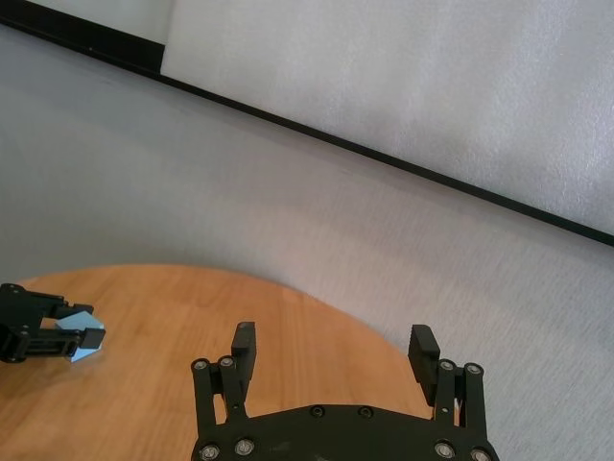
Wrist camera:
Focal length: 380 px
<question>How far away from the viewer does the surface at (473, 312) sit in centimeters?</question>
<answer>50.8</answer>
<question>The surface at (398, 322) — depth in centimeters?</question>
<answer>55.6</answer>
<question>Now find how far the surface at (108, 70) is from the surface at (59, 221). (in centimeters)</question>
<answer>35.5</answer>
<question>Could you check if the surface at (597, 309) is closer to the camera than 110 centimeters?</question>
<answer>Yes.</answer>
<question>how far the surface at (597, 309) from the surface at (398, 322)
(in centimeters)</question>
<answer>24.1</answer>
<question>What depth would a depth sensor at the camera report for the surface at (108, 70) in centimeters?</question>
<answer>66.9</answer>
<question>What's the depth of the surface at (59, 221) in this frame in centimeters?</question>
<answer>81.7</answer>
<question>More than 46 centimeters between the camera and the surface at (20, 303)?</question>
<answer>No.</answer>
